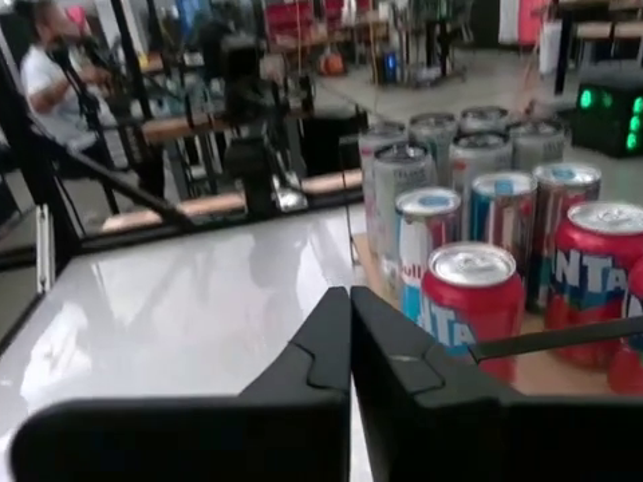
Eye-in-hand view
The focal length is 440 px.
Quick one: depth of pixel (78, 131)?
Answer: 226.6 cm
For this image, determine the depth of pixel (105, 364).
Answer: 50.9 cm
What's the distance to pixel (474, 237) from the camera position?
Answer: 38.4 cm
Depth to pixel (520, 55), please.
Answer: 469.2 cm
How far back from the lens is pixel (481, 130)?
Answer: 48.3 cm
